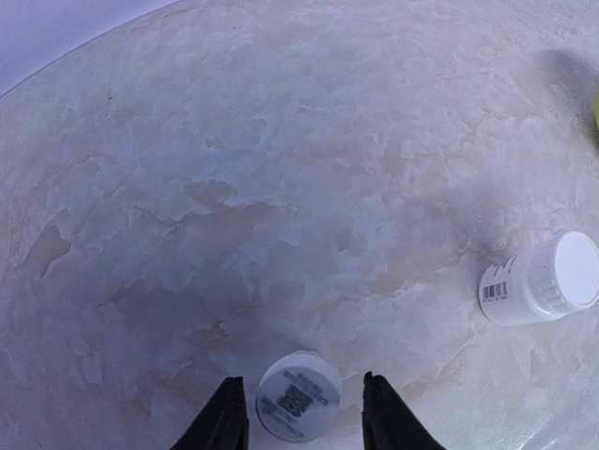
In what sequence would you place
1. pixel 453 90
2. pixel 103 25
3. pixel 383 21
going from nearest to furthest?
1. pixel 453 90
2. pixel 383 21
3. pixel 103 25

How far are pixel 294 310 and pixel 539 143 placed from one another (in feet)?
0.60

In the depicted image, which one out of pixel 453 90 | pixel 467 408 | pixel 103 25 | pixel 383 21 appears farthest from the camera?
pixel 103 25

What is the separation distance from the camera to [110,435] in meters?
0.13

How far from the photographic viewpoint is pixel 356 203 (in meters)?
0.16

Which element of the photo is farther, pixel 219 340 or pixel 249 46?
pixel 249 46

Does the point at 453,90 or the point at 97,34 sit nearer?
the point at 453,90

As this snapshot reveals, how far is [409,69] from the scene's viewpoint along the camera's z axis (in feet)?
0.64

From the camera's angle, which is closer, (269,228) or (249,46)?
(269,228)

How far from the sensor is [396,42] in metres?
0.20

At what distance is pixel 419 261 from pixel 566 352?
0.10 m

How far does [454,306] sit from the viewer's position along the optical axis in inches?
5.64

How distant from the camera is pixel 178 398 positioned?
0.13 m

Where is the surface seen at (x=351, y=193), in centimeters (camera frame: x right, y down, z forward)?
(2.6, -1.6, 16.5)

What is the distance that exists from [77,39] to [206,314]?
311 mm

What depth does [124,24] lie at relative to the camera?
23.4 cm

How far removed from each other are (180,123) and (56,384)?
0.17 metres

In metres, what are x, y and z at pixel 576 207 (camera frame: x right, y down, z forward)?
(0.173, -0.011, 0.157)

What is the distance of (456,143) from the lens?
173 mm

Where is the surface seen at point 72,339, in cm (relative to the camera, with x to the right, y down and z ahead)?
(-12.3, 6.2, 14.4)

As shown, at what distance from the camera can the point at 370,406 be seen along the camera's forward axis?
89 millimetres

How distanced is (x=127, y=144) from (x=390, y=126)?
0.16 m

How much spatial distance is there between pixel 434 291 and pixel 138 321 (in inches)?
5.66
